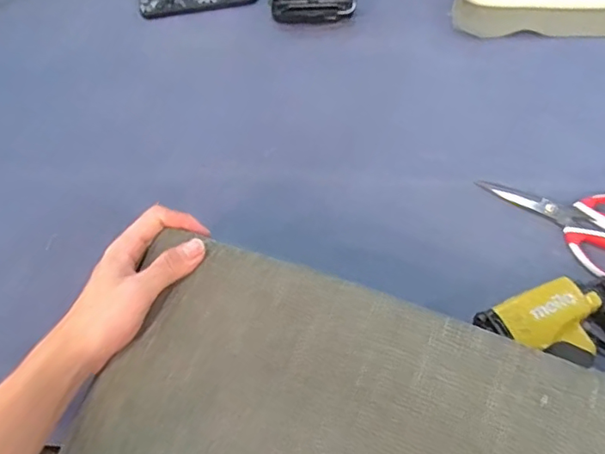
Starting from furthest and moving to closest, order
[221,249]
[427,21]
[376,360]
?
[427,21], [221,249], [376,360]

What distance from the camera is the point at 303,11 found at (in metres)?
0.692

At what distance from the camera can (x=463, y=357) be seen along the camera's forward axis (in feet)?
1.282

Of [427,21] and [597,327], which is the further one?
[427,21]

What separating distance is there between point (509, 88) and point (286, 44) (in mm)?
274

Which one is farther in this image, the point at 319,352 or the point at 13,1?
the point at 13,1

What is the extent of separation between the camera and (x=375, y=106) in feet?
2.093

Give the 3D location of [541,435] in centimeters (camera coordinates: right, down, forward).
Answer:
(16.2, 14.1, 37.4)

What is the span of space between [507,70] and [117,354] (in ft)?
1.740

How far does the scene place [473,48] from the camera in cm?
66.3

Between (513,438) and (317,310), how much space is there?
0.160 meters

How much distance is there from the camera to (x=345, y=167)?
612 mm

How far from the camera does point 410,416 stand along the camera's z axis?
0.387 m

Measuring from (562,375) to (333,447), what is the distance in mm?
167

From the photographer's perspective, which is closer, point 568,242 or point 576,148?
point 568,242

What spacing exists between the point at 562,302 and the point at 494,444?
0.153 m

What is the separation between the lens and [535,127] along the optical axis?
0.616 meters

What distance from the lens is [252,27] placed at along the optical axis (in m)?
0.697

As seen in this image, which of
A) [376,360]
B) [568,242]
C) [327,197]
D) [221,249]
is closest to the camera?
[376,360]

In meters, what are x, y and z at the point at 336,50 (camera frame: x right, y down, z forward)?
(0.042, -0.217, 0.670)

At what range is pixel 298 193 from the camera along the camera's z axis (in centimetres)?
59.2

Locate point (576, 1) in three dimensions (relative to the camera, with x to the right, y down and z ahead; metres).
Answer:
(0.345, -0.285, 0.684)

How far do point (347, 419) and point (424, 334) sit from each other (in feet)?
0.267
